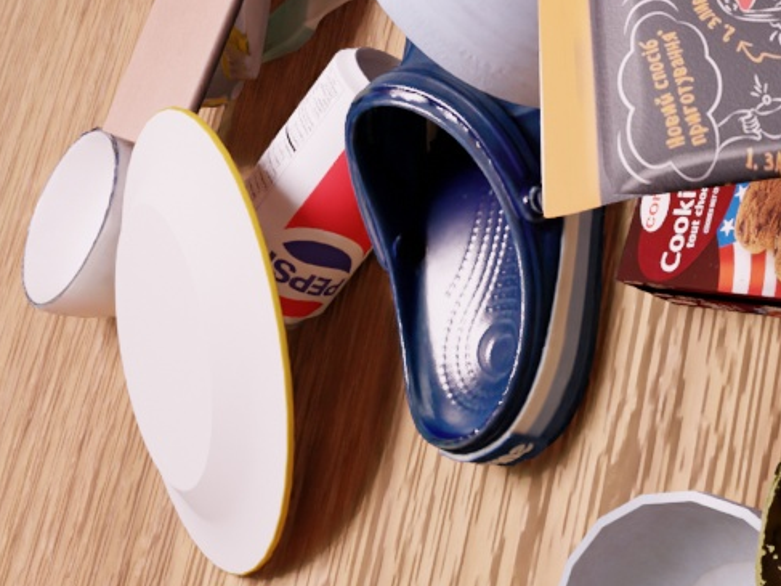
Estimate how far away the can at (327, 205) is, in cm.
71.4
